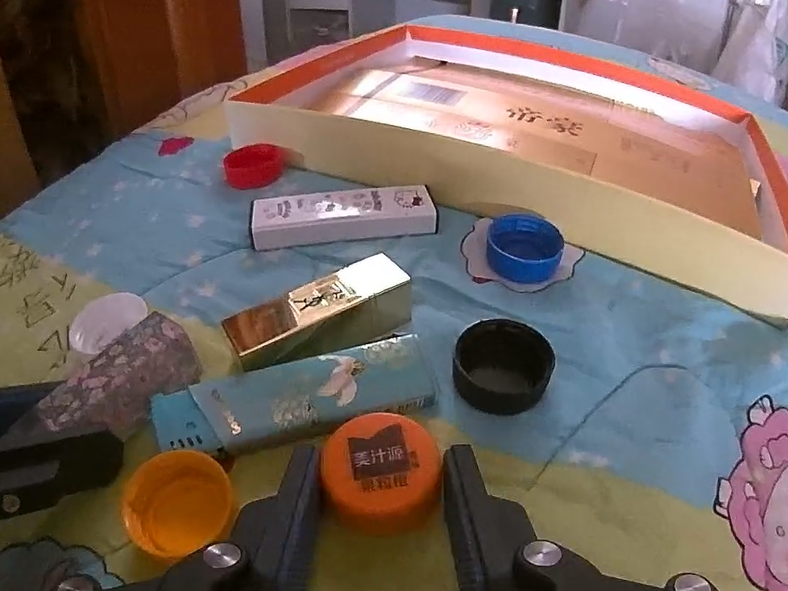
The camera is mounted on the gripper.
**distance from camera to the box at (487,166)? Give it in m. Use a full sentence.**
Seen from the camera, the box at (487,166) lies at a depth of 0.195 m.

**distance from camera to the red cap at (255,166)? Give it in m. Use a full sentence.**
Seen from the camera, the red cap at (255,166) lies at a depth of 0.239 m.

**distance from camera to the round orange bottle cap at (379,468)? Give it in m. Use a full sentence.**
Seen from the camera, the round orange bottle cap at (379,468) lies at a depth of 0.114 m.

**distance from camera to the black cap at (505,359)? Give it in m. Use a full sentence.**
Seen from the camera, the black cap at (505,359) lies at a depth of 0.144 m.

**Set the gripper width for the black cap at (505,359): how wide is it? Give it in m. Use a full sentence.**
The black cap at (505,359) is roughly 0.029 m across.

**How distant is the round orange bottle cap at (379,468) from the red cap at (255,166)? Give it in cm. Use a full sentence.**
The straight-line distance between the red cap at (255,166) and the round orange bottle cap at (379,468) is 18.3 cm.

